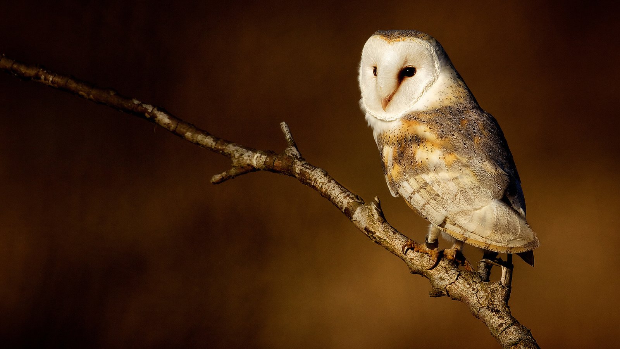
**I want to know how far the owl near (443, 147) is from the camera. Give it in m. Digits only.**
0.649

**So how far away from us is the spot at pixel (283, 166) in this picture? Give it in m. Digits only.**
0.706

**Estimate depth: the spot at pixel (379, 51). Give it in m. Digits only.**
0.654

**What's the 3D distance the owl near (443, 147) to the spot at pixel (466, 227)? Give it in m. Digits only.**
0.084

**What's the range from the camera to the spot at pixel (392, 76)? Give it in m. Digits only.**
0.658

